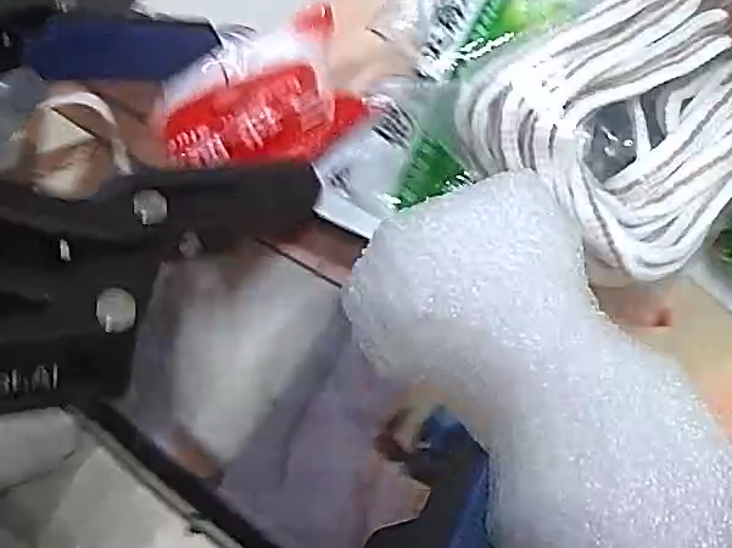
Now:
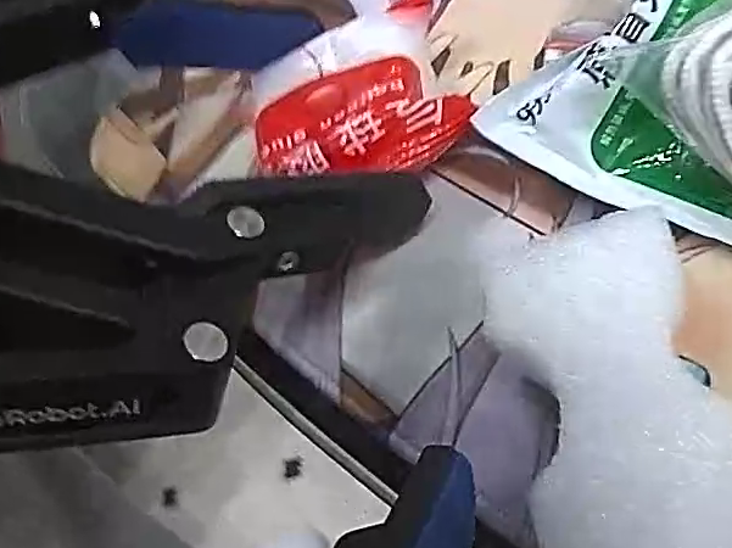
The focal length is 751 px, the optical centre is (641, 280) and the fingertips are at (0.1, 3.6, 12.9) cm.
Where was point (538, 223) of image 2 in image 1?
[343, 278]
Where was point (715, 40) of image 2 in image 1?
[506, 84]
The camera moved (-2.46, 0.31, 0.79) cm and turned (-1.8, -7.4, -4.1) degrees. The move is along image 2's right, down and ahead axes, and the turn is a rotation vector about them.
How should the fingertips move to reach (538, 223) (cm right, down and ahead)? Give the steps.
Match in image 1: (343, 278)
Lens distortion: too large to triangulate
Estimated depth ≈ 16.9 cm
Right of the camera = (x - centre x) * depth / focal length = (538 - 641) * 16.9 / 751 = -2.3 cm
Down from the camera = (y - centre y) * depth / focal length = (223 - 280) * 16.9 / 751 = -1.3 cm
From the fingertips = (right, down, depth) - fingertips = (-2.3, -1.3, 16.9) - (0.1, 3.6, 12.9) = (-2.4, -4.9, 4.0) cm
Would closing now pinch that exact spot? no
